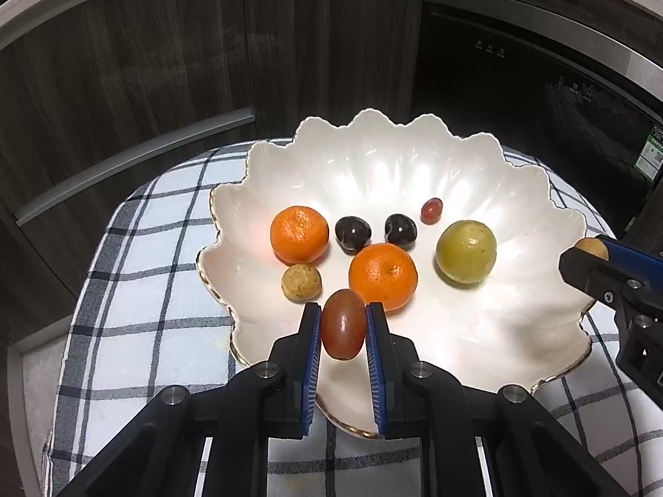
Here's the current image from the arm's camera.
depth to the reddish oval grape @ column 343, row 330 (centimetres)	11.1
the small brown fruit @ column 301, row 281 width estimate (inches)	1.1
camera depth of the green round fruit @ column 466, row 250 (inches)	8.2
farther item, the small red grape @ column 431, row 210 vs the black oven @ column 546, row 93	black oven
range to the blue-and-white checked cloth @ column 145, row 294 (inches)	8.5
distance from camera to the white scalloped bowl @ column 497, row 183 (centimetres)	26.8
